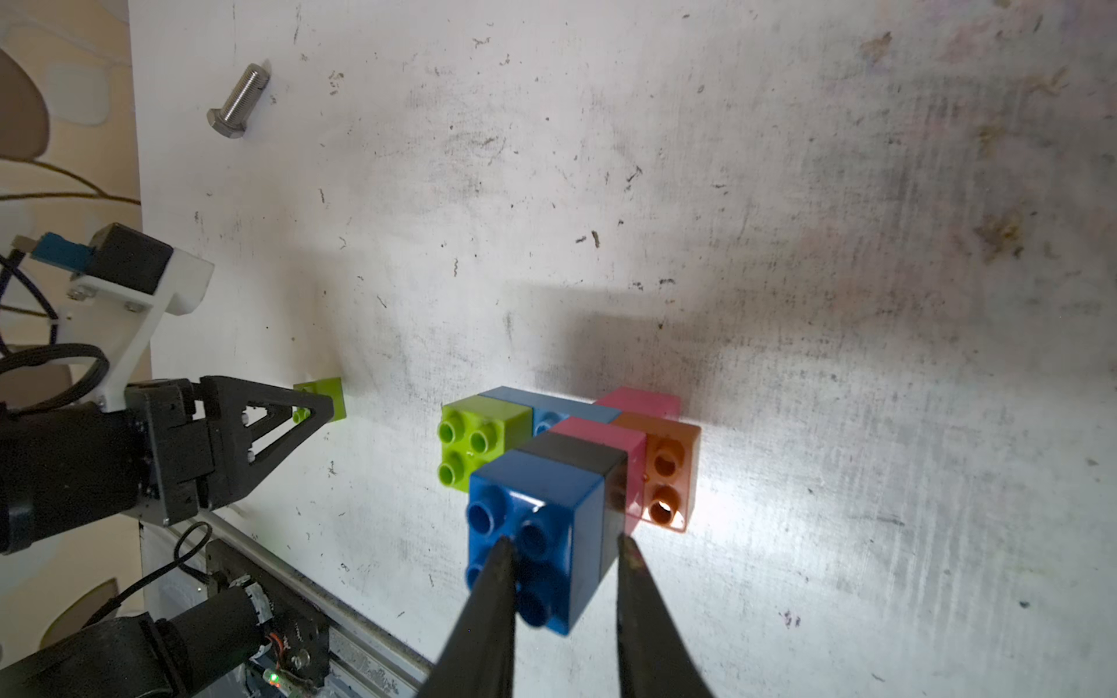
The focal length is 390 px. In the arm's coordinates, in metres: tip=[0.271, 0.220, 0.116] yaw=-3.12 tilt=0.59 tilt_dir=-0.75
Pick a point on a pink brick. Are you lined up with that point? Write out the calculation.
Pink brick: at (653, 401)
Spot straight below the gripper: (570, 562)
Offset right in the picture ≈ -0.005 m (measured in the arm's xy plane; from this camera angle, the point appears right of the landing spot)
Offset up in the picture ≈ 0.018 m
Picture right, in the arm's axes = (cos(yaw), sin(yaw)) = (cos(-3.12), sin(-3.12)) = (-1.000, -0.022)
Picture up, in the arm's axes = (-sin(yaw), cos(yaw)) = (0.022, -1.000)
Move = offset right × picture right + offset up × picture up = -0.005 × (-1.000, -0.022) + 0.018 × (0.022, -1.000) = (0.005, -0.018) m
New position = tip + move = (0.271, 0.220) + (0.005, -0.018) = (0.276, 0.202) m
Distance to move = √(0.005² + (-0.018)²) = 0.019 m
Lined up (within 0.02 m)? 0.019 < 0.02, so yes
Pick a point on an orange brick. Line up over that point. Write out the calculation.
Orange brick: at (672, 437)
Spot straight below the gripper: (570, 562)
Offset right in the picture ≈ 0.011 m
Offset up in the picture ≈ 0.013 m
Picture right, in the arm's axes = (cos(yaw), sin(yaw)) = (cos(-3.12), sin(-3.12)) = (-1.000, -0.022)
Picture up, in the arm's axes = (-sin(yaw), cos(yaw)) = (0.022, -1.000)
Move = offset right × picture right + offset up × picture up = 0.011 × (-1.000, -0.022) + 0.013 × (0.022, -1.000) = (-0.011, -0.013) m
New position = tip + move = (0.271, 0.220) + (-0.011, -0.013) = (0.260, 0.207) m
Distance to move = √((-0.011)² + (-0.013)²) = 0.017 m
Already lined up (within 0.02 m)? 0.017 < 0.02, so yes
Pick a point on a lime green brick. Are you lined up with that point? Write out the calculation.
Lime green brick: at (483, 427)
Spot straight below the gripper: (570, 562)
Offset right in the picture ≈ -0.063 m
Offset up in the picture ≈ 0.011 m
Picture right, in the arm's axes = (cos(yaw), sin(yaw)) = (cos(-3.12), sin(-3.12)) = (-1.000, -0.022)
Picture up, in the arm's axes = (-sin(yaw), cos(yaw)) = (0.022, -1.000)
Move = offset right × picture right + offset up × picture up = -0.063 × (-1.000, -0.022) + 0.011 × (0.022, -1.000) = (0.063, -0.010) m
New position = tip + move = (0.271, 0.220) + (0.063, -0.010) = (0.334, 0.210) m
Distance to move = √(0.063² + (-0.010)²) = 0.064 m
Lined up (within 0.02 m)? 0.064 ≥ 0.02, so no
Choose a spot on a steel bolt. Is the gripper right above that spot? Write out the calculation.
Steel bolt: at (230, 117)
Spot straight below the gripper: (570, 562)
Offset right in the picture ≈ -0.374 m
Offset up in the picture ≈ 0.211 m
Picture right, in the arm's axes = (cos(yaw), sin(yaw)) = (cos(-3.12), sin(-3.12)) = (-1.000, -0.022)
Picture up, in the arm's axes = (-sin(yaw), cos(yaw)) = (0.022, -1.000)
Move = offset right × picture right + offset up × picture up = -0.374 × (-1.000, -0.022) + 0.211 × (0.022, -1.000) = (0.379, -0.203) m
New position = tip + move = (0.271, 0.220) + (0.379, -0.203) = (0.650, 0.017) m
Distance to move = √(0.379² + (-0.203)²) = 0.430 m
Lined up (within 0.02 m)? 0.430 ≥ 0.02, so no
